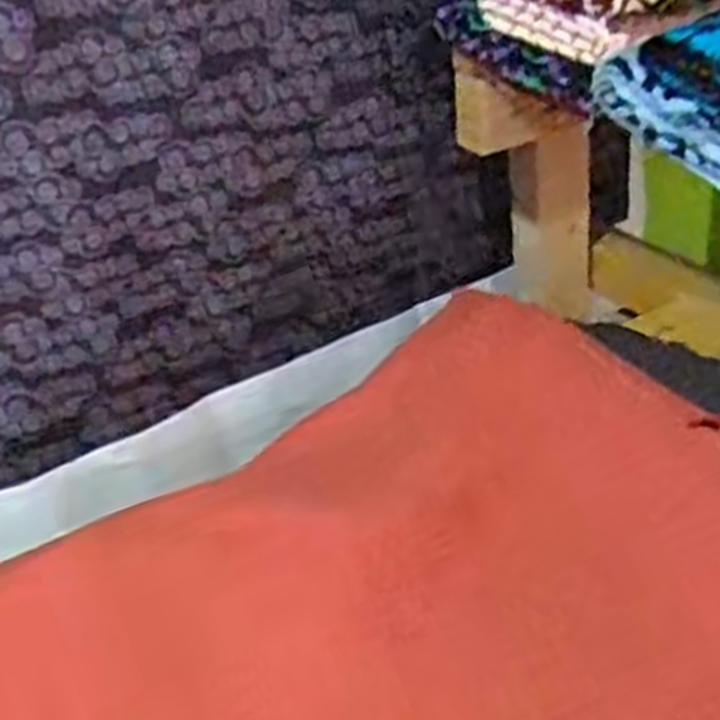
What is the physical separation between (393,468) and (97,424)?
0.282 m

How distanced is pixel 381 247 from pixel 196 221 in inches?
6.88

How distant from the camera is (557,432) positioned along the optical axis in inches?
27.35

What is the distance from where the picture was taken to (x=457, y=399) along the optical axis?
29.12 inches

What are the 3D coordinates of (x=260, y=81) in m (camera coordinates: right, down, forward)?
(-0.073, -0.205, 0.837)

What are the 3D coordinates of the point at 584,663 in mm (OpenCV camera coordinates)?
(118, 160, 569)

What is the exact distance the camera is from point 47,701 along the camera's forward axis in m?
0.572

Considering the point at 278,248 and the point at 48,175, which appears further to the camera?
the point at 278,248

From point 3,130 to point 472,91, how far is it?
0.324 meters

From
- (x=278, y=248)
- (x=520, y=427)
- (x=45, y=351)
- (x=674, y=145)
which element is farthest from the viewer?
(x=278, y=248)

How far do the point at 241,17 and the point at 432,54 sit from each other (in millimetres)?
163

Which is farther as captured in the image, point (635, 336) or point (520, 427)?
point (635, 336)

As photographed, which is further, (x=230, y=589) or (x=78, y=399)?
(x=78, y=399)

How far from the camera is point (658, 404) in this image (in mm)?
698

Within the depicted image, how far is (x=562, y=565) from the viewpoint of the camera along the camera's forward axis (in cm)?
61.8

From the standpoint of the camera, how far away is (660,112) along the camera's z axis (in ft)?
2.043

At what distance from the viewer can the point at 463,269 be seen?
0.992 metres

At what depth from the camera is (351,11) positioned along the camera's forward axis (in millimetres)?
851

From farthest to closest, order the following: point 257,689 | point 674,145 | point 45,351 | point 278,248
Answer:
point 278,248, point 45,351, point 674,145, point 257,689

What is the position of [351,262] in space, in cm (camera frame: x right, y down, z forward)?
(-0.6, -8.2, 94.3)

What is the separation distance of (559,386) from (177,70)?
34.5cm

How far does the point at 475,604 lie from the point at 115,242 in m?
0.390

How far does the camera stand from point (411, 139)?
923mm
